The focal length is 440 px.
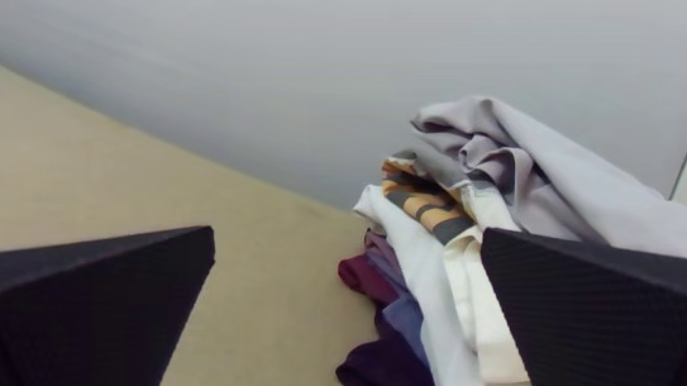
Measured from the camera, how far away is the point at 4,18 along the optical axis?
0.568 metres

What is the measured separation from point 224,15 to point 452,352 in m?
0.524

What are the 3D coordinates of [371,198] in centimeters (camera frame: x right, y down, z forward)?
(2.3, 0.4, 36.2)

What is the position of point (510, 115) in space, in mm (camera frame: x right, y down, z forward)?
(124, -55, 302)

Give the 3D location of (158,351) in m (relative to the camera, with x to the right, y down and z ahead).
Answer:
(-0.038, 0.034, 0.082)

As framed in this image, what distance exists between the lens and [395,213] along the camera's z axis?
0.340 metres

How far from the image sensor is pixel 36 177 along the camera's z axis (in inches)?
13.76

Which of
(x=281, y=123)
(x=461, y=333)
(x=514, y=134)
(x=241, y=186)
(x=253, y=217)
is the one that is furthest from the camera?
(x=281, y=123)

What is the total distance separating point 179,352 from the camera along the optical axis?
0.252 m

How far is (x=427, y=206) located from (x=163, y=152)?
37.1 cm

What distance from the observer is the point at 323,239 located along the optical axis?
0.481 m

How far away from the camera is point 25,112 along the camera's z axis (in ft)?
1.510

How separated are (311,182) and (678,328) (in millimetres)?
596

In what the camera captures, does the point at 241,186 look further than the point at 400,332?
Yes

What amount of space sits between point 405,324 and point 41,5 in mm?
739

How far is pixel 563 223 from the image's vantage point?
0.251 m

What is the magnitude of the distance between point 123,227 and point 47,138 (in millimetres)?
199

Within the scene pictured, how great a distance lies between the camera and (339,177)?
2.058 ft

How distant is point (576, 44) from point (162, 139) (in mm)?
642

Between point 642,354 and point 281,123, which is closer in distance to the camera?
point 642,354

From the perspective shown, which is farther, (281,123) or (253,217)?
(281,123)

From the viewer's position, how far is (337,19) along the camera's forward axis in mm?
558

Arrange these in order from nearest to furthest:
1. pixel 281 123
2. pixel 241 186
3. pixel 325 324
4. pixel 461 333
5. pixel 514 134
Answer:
pixel 461 333 → pixel 514 134 → pixel 325 324 → pixel 241 186 → pixel 281 123
